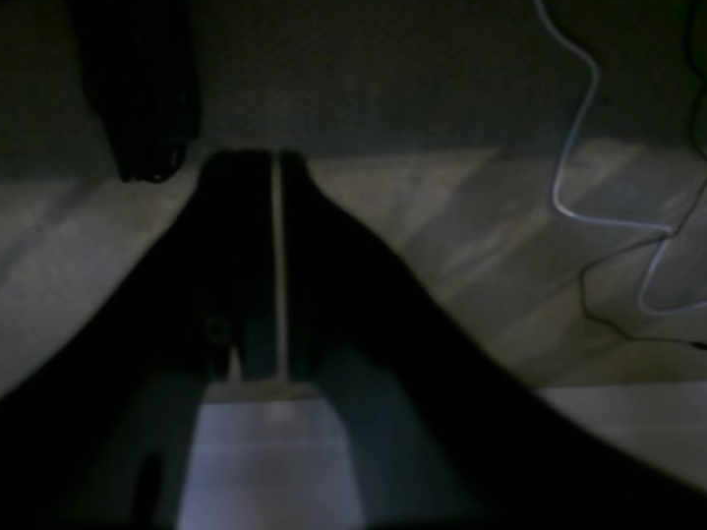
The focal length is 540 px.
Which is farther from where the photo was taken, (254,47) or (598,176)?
(598,176)

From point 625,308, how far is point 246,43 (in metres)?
0.84

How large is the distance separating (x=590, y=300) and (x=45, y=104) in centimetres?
93.4

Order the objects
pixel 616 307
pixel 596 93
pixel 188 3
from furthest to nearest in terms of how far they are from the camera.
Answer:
pixel 616 307
pixel 596 93
pixel 188 3

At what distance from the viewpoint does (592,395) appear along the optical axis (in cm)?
128.7

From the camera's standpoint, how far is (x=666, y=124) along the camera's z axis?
2.529 ft

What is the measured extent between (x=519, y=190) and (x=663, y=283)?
39.7 cm

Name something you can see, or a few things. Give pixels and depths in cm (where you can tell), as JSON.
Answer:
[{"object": "white cable", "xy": [576, 125]}, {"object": "dark post", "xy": [134, 75], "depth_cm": 53.8}]

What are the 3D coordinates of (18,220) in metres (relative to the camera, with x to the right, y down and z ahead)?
(-0.484, -0.062, 0.714)

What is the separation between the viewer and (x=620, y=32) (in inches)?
25.95

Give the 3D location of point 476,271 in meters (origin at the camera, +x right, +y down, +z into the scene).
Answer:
(0.195, 0.010, 0.925)

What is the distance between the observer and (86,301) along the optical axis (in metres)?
0.85

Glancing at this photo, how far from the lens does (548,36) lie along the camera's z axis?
0.65 m

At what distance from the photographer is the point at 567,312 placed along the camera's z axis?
3.442ft

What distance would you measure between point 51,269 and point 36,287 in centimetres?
5.1

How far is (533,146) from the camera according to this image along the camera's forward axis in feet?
2.49

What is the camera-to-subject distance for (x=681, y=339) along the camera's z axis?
3.855ft

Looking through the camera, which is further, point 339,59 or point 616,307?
point 616,307
